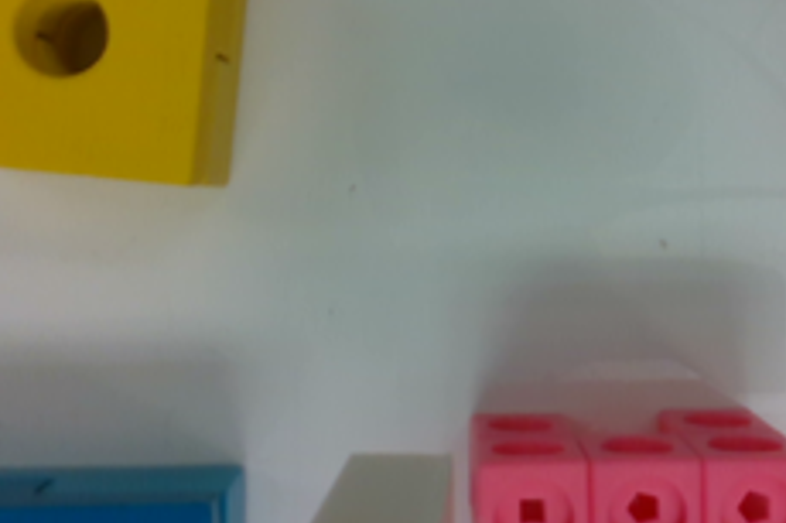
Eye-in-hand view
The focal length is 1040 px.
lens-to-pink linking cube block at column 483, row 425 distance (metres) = 0.204
